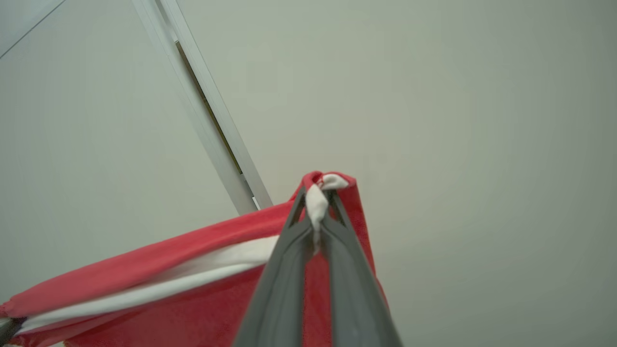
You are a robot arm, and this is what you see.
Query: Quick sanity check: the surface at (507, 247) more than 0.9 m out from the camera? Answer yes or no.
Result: No
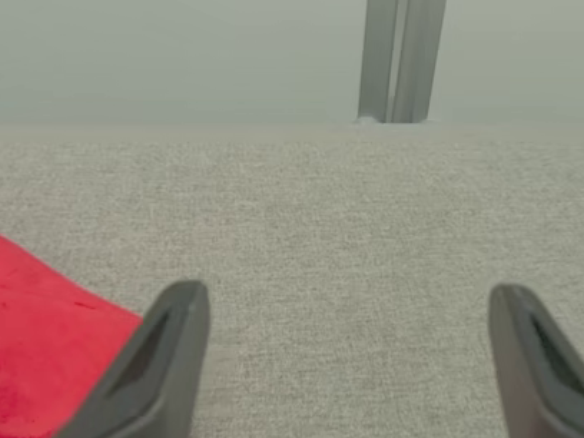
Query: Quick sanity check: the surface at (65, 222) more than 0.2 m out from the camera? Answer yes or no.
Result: Yes
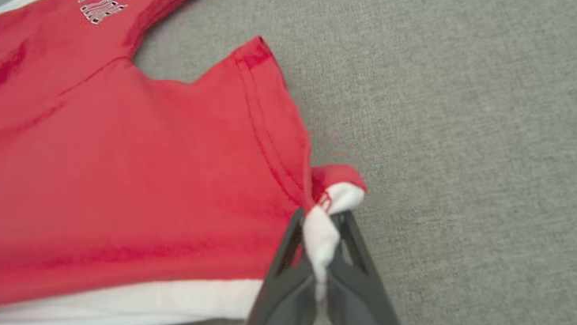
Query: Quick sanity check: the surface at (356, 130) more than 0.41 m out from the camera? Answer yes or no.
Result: No
